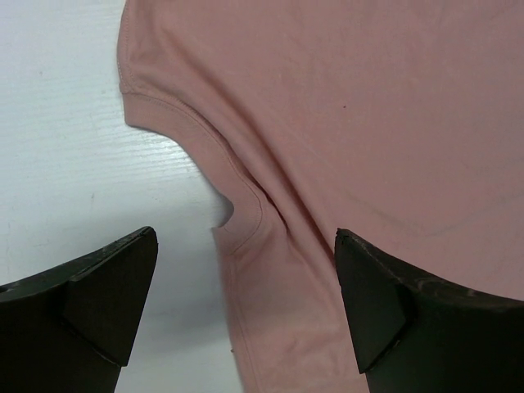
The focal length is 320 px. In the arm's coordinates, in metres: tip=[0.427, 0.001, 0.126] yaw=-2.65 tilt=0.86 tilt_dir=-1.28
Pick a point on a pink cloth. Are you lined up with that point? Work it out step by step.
Pink cloth: pixel (368, 116)
Where the gripper would land, going straight down: (219, 214)
Offset right in the image ≈ 0.128 m
Offset up in the image ≈ 0.082 m
Image right, in the arm's axes = (cos(yaw), sin(yaw)) = (cos(-2.65), sin(-2.65)) = (-0.882, -0.472)
Image up, in the arm's axes = (-sin(yaw), cos(yaw)) = (0.472, -0.882)
Move = offset right × image right + offset up × image up = 0.128 × (-0.882, -0.472) + 0.082 × (0.472, -0.882) = (-0.074, -0.133) m
New position = tip + move = (0.427, 0.001) + (-0.074, -0.133) = (0.353, -0.132) m
Distance to move = √((-0.074)² + (-0.133)²) = 0.152 m
Lined up (within 0.02 m)? 0.152 ≥ 0.02, so no
